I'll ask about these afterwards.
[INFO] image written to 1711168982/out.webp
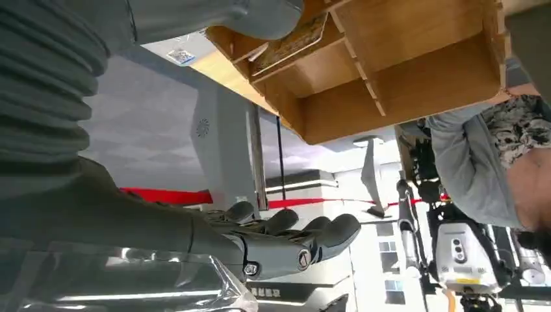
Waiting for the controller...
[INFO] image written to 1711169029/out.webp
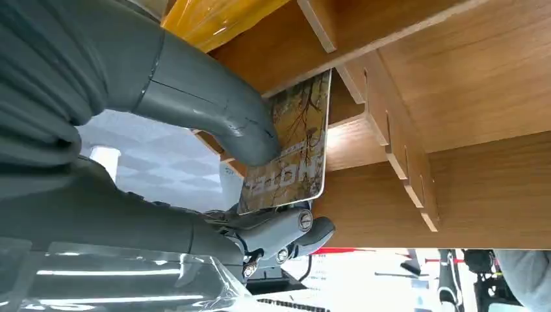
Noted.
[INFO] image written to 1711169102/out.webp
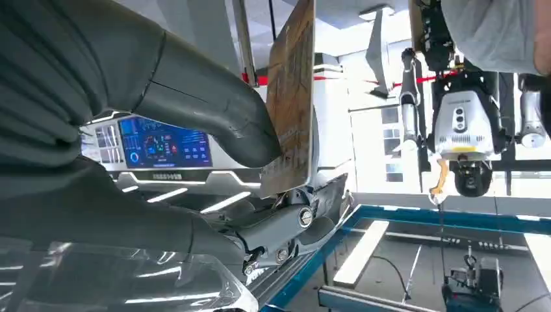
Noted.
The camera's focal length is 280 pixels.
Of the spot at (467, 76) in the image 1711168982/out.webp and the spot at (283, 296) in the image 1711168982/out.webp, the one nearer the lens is the spot at (467, 76) in the image 1711168982/out.webp.
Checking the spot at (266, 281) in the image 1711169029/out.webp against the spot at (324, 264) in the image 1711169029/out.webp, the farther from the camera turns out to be the spot at (324, 264) in the image 1711169029/out.webp.
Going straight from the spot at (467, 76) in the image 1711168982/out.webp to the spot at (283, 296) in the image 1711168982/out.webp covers 595.8 centimeters.
